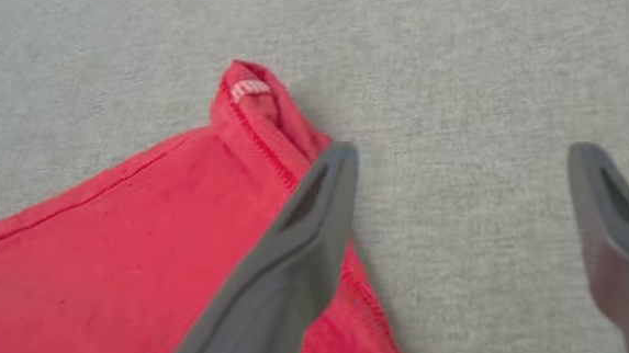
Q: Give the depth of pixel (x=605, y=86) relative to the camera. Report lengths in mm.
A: The depth of pixel (x=605, y=86) is 181 mm.
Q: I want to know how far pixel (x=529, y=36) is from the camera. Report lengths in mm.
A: Relative to the camera, pixel (x=529, y=36) sits at a depth of 207 mm.
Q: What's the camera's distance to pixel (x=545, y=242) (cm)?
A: The distance from the camera to pixel (x=545, y=242) is 16.6 cm.
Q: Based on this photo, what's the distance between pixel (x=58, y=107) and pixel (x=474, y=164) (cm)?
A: Pixel (x=58, y=107) and pixel (x=474, y=164) sit about 22.8 cm from each other.
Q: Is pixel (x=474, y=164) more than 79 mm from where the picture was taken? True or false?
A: True.
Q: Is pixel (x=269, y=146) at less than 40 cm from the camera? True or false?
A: True.
